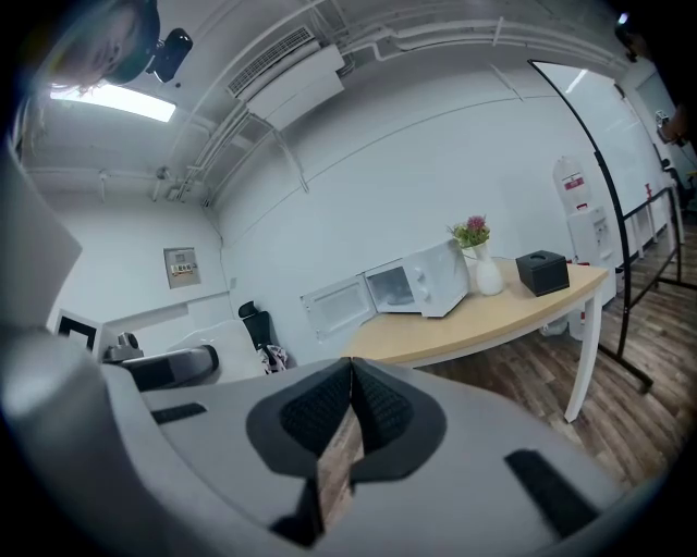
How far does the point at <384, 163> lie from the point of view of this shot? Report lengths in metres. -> 1.38 m
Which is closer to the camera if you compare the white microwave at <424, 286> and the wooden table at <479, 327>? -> the wooden table
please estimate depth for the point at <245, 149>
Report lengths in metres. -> 1.82 m
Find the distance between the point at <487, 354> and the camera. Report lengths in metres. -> 1.12 m
